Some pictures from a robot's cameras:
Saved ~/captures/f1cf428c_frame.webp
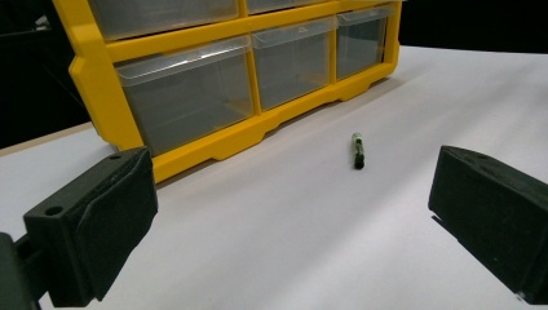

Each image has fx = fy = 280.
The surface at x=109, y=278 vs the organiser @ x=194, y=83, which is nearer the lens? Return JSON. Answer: {"answer": "surface at x=109, y=278"}
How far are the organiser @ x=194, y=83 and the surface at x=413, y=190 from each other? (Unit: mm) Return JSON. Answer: {"answer_mm": 198}
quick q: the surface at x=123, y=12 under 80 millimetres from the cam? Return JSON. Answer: {"answer": false}
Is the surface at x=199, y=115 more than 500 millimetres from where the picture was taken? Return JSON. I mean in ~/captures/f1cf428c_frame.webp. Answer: {"answer": false}
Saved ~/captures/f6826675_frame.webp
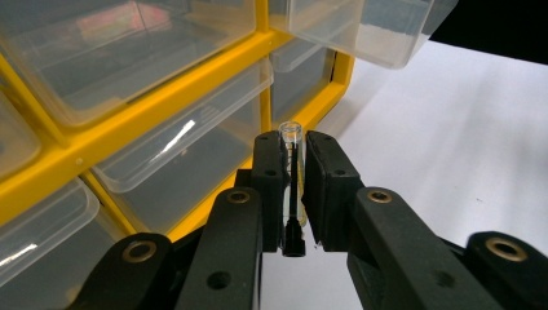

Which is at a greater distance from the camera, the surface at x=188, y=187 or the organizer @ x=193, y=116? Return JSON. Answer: {"answer": "surface at x=188, y=187"}
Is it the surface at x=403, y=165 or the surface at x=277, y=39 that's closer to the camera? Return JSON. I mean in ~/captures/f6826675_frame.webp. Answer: {"answer": "surface at x=277, y=39"}
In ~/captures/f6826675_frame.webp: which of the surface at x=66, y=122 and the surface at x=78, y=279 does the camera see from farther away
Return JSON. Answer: {"answer": "surface at x=78, y=279"}
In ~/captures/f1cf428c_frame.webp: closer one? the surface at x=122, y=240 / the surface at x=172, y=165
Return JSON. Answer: {"answer": "surface at x=122, y=240"}
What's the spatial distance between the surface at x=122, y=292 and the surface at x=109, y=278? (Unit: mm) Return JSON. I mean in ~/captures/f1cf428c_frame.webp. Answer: {"answer_mm": 116}
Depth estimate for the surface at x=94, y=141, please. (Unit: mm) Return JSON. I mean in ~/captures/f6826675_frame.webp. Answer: {"answer_mm": 107}
